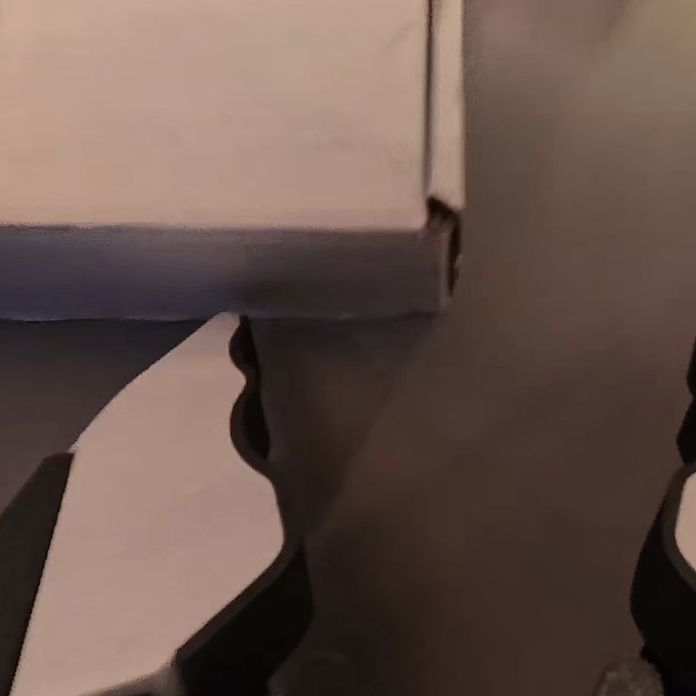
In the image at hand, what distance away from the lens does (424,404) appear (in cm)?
14.8

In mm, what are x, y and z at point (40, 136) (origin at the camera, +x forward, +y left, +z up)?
(117, 49, 36)

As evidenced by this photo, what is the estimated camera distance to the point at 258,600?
0.233ft

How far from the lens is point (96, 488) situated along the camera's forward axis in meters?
0.089

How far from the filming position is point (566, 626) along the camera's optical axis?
0.131 metres

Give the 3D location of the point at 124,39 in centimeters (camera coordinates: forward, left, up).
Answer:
(12.0, 3.7, 5.5)

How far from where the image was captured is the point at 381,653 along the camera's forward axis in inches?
5.41

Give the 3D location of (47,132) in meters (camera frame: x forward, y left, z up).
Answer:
(0.117, 0.048, 0.037)

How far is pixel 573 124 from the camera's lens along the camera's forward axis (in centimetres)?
15.8

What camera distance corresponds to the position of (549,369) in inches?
5.68

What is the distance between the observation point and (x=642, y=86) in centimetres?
15.7

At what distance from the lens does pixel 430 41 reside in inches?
4.53
